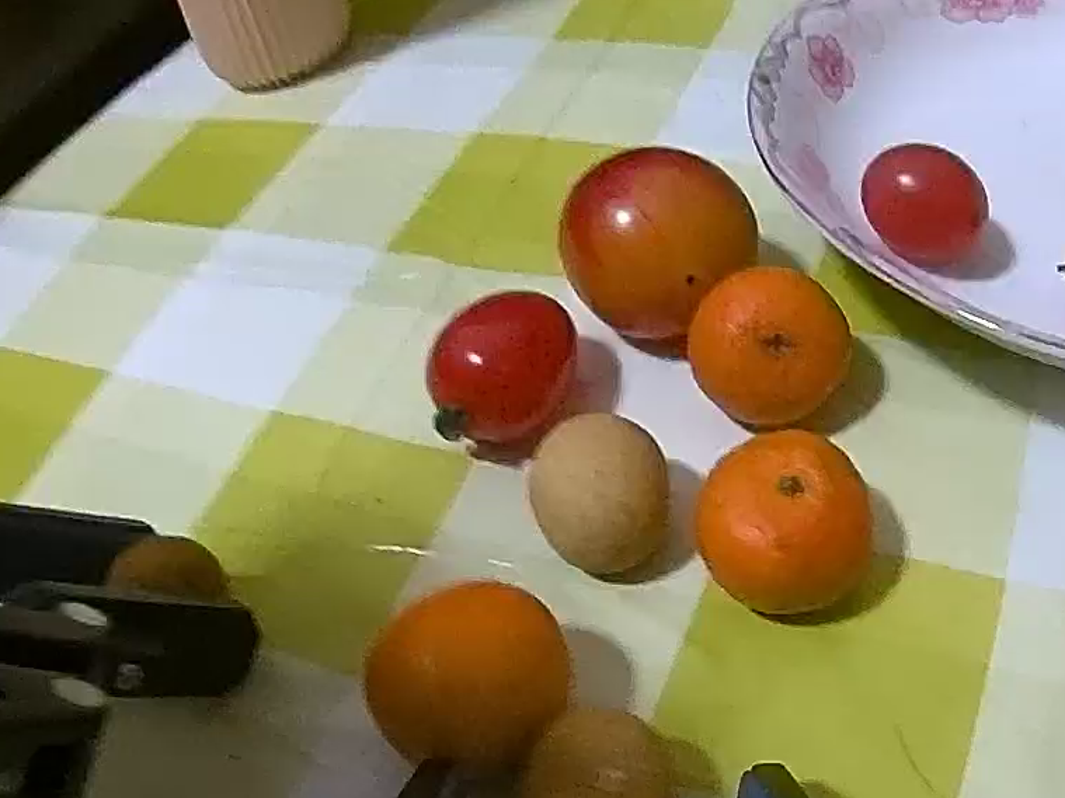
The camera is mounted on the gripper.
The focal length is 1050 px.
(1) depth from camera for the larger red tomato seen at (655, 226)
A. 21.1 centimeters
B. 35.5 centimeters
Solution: A. 21.1 centimeters
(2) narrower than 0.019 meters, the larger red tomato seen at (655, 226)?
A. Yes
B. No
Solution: B. No
